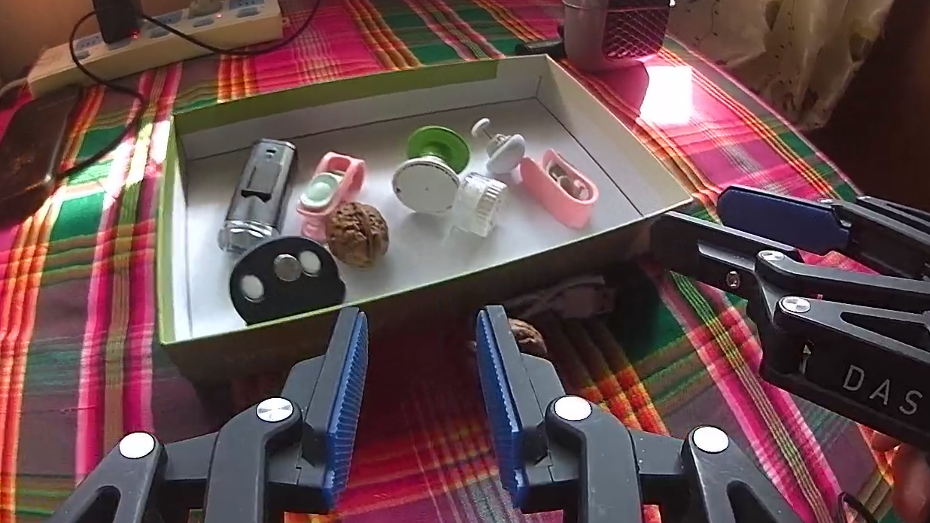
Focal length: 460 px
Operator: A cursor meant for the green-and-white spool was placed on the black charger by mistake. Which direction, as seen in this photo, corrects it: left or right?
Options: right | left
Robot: right
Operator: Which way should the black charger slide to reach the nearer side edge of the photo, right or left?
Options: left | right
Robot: left
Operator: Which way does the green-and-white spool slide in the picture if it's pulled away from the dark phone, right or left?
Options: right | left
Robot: right
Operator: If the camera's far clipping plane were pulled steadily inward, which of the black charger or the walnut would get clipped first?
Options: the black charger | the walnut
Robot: the black charger
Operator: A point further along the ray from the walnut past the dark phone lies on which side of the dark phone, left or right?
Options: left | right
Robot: left
